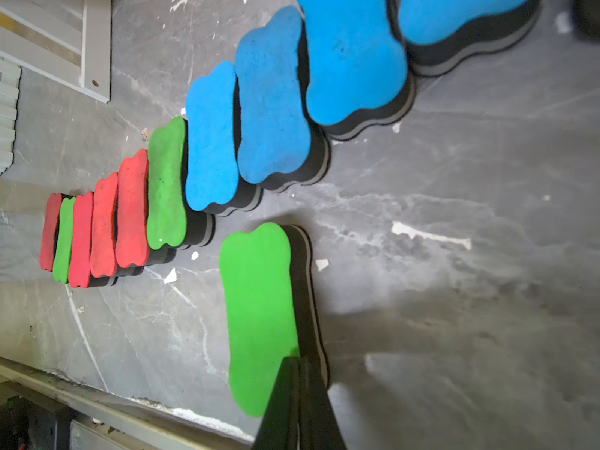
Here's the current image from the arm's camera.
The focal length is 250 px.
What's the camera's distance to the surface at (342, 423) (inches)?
approx. 4 inches
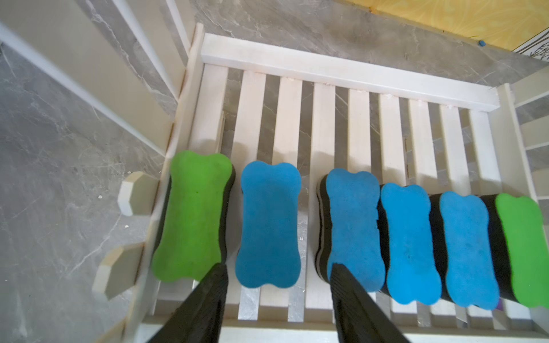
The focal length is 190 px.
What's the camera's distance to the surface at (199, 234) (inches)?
approx. 4 inches
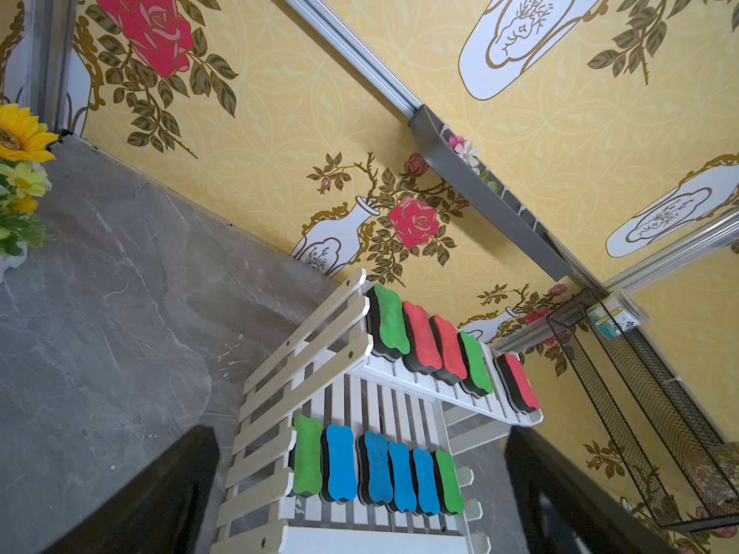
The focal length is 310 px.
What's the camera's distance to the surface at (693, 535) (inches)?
approx. 24 inches
